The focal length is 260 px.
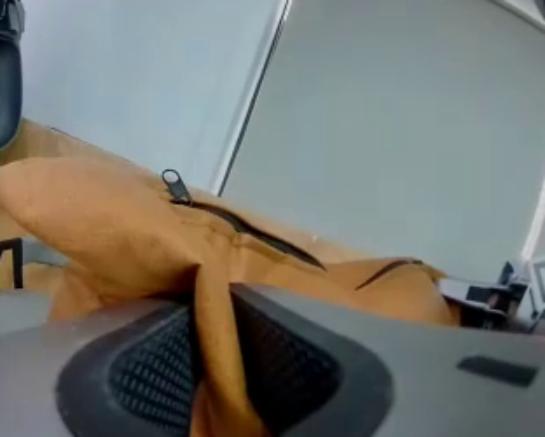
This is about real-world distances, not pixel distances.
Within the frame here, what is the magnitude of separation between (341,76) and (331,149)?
35.1 cm

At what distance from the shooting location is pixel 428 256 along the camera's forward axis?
4.053ft

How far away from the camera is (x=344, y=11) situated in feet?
3.500

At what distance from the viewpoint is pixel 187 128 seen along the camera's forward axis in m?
0.971

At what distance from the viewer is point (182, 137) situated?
0.975 metres

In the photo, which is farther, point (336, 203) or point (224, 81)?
point (336, 203)

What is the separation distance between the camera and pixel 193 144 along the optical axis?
3.208 feet

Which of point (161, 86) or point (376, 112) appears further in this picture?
point (376, 112)

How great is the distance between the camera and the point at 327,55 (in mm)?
1100

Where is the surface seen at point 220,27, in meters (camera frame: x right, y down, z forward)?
(-0.189, -0.808, 0.914)

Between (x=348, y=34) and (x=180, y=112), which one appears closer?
(x=180, y=112)

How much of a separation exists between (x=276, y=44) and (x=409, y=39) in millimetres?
675

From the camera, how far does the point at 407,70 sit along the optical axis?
3.647ft

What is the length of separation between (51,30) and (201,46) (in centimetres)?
98.7

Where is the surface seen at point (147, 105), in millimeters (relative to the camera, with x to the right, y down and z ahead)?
(-524, -471, 960)

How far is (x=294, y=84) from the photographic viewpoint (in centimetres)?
111.8

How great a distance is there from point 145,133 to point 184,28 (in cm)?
51.5

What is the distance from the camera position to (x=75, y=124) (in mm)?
964

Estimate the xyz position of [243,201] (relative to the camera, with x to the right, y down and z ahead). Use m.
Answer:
(-0.127, -0.072, 1.187)

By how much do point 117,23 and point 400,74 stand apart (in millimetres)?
1419

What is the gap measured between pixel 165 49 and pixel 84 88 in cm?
45.9
